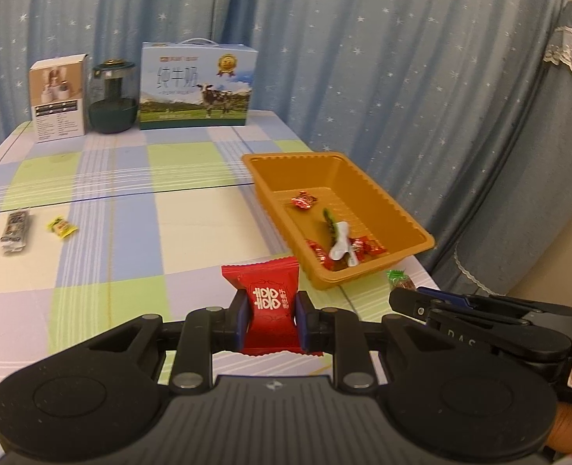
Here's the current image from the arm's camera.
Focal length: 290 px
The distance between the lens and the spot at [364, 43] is 0.778 m.
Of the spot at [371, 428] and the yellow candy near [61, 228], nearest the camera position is the spot at [371, 428].
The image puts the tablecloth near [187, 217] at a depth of 0.426 m.
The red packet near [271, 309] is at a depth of 0.143 m.
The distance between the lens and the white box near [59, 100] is 0.455 m.
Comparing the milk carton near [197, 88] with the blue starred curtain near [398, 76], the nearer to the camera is the milk carton.
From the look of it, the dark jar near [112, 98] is 0.539 m from the camera.
